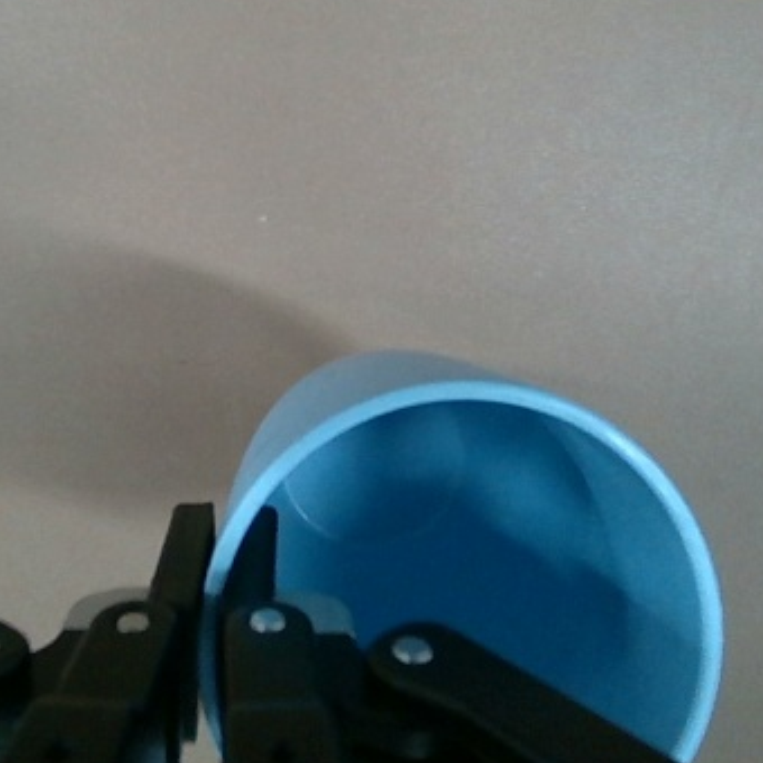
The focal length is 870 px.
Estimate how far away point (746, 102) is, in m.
0.251
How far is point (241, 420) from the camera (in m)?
0.256
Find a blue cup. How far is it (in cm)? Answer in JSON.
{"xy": [494, 568], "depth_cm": 20.0}
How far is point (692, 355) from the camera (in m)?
0.259
